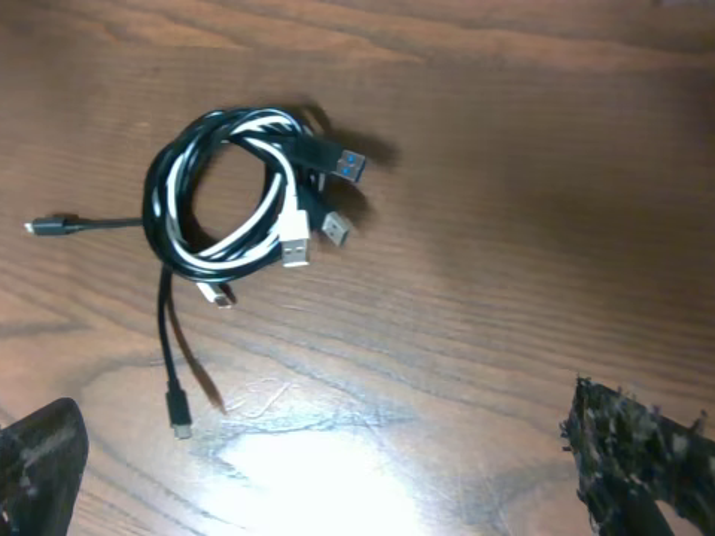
30 cm — is pixel [572, 61] closer than that to the camera? (Y/N)
Y
Would you say pixel [173, 441] or pixel [668, 407] is farther from the camera?
Pixel [173, 441]
Can you tell how far pixel [519, 134] is from the camera?
Around 24.1 cm
What's the range from the camera to pixel [660, 26]?
Around 23.6 cm
